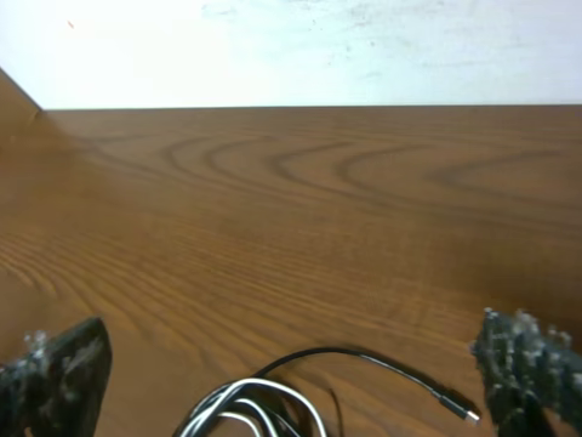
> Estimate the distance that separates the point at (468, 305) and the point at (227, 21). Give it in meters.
0.408m
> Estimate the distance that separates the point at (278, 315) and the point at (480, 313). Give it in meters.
0.169m
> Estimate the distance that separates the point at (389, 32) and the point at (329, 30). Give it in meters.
0.066m
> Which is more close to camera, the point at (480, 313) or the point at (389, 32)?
The point at (480, 313)
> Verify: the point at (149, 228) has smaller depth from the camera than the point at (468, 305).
Nope
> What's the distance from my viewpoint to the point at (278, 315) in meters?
0.364m
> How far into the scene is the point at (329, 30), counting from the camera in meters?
0.426m
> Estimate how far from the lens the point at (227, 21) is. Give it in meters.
0.472m
